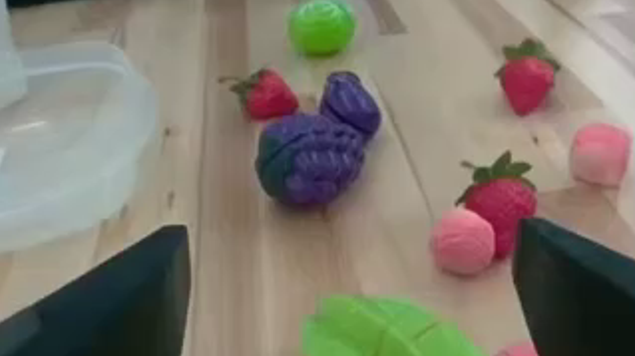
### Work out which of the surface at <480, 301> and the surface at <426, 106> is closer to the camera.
The surface at <480, 301>.

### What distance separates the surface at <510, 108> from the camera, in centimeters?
~41.7 cm.

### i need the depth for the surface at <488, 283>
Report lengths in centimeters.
~29.7 cm.

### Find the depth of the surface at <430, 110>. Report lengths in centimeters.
~42.3 cm.

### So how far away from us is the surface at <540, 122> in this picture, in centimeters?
~39.8 cm.

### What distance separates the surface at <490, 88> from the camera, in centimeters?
~44.4 cm.

